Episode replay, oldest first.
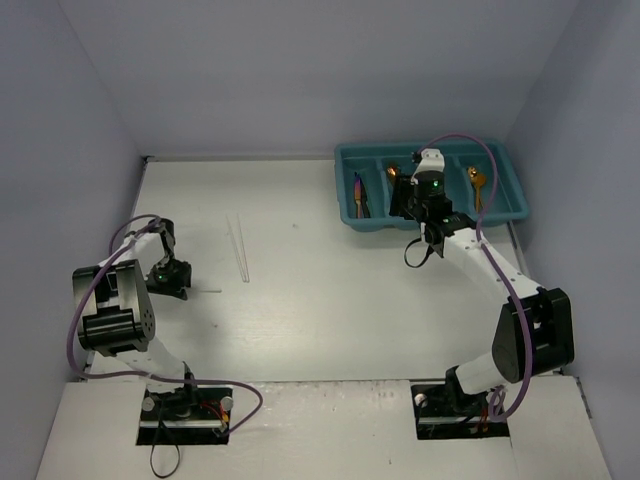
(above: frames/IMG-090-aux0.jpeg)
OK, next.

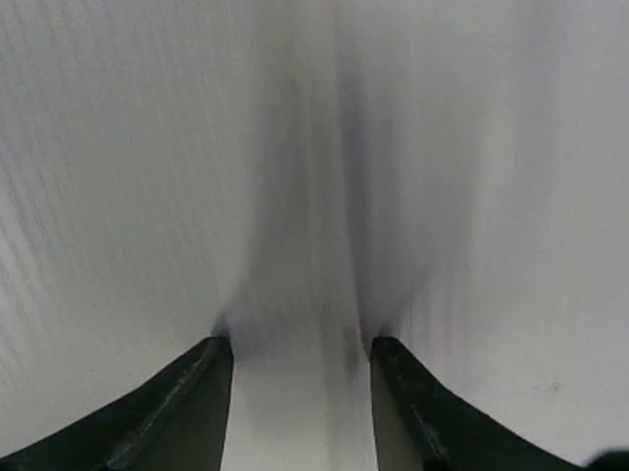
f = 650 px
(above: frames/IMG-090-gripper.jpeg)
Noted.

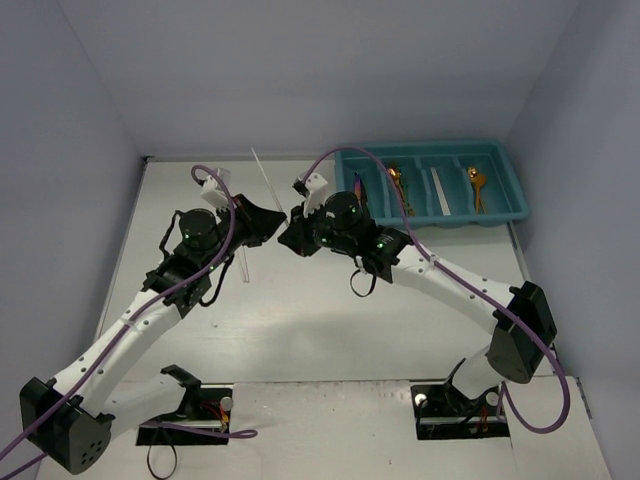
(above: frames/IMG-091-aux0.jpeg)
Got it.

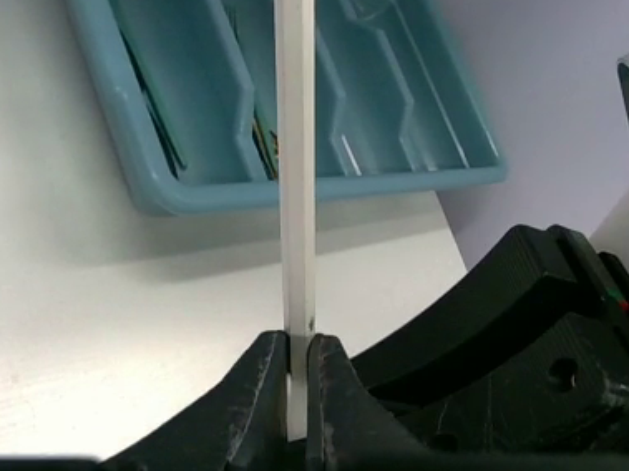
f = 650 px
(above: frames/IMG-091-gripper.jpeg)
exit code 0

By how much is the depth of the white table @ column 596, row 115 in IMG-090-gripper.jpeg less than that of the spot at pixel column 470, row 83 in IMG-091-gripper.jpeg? 67.9 cm.
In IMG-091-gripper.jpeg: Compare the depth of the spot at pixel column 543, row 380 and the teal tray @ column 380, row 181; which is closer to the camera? The spot at pixel column 543, row 380.
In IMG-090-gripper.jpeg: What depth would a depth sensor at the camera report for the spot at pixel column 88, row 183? Approx. 12.0 cm.
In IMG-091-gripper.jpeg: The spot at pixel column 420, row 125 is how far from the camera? Approx. 80.1 cm.
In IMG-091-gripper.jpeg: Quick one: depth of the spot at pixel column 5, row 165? Approx. 43.5 cm.
